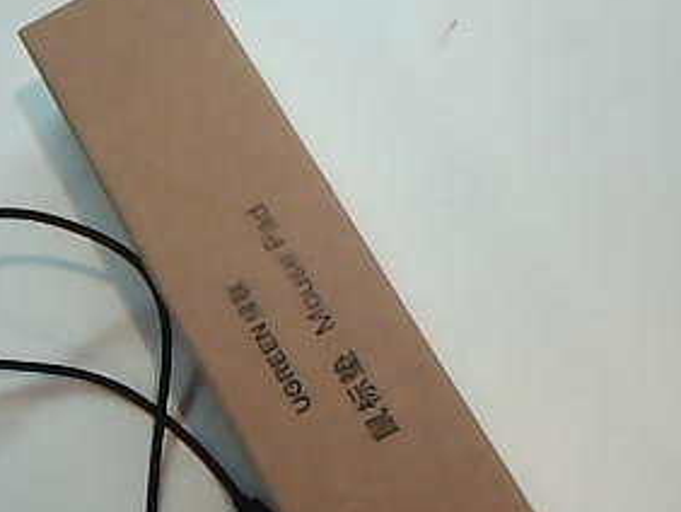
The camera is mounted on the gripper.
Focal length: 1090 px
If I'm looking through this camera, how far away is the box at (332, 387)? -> 34.1 cm.
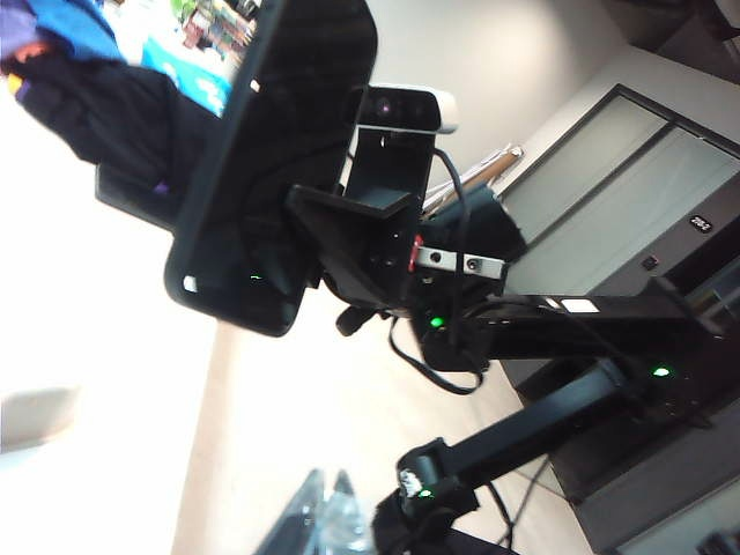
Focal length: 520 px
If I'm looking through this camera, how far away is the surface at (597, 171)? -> 406.2 cm.
